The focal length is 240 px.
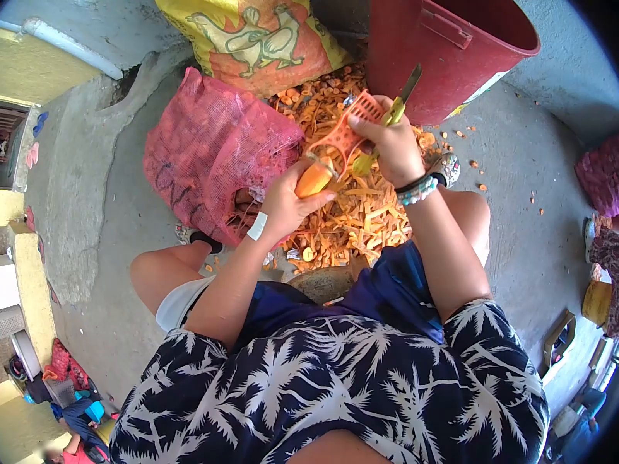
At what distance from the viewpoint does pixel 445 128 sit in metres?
0.720

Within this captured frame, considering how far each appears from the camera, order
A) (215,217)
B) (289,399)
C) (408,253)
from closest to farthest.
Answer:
(289,399) < (408,253) < (215,217)

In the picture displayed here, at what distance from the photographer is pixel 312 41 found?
1.868ft

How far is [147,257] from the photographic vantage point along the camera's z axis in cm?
40.3

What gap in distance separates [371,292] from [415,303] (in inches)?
3.27

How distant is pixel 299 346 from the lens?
0.220 meters

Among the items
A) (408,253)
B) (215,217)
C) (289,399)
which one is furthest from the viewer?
(215,217)

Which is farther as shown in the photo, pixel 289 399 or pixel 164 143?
pixel 164 143

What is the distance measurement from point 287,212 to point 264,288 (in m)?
0.217

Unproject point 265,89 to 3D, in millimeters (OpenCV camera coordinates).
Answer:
(-134, -475, 679)

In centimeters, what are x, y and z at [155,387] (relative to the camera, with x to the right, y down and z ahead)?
(-12.5, 13.1, 13.5)

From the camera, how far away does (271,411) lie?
0.146 metres

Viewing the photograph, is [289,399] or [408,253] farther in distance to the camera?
[408,253]

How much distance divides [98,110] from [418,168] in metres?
1.677

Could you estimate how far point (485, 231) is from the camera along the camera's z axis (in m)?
0.322

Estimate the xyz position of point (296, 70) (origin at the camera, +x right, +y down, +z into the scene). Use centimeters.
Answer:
(-2.9, -51.6, 63.2)

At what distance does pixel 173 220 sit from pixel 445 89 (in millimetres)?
1012

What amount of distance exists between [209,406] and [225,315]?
15.8 centimetres

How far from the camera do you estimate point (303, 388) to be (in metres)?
0.170

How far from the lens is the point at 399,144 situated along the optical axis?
24.2cm

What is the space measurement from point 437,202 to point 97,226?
4.734 feet

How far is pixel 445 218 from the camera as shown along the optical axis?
25.8 centimetres
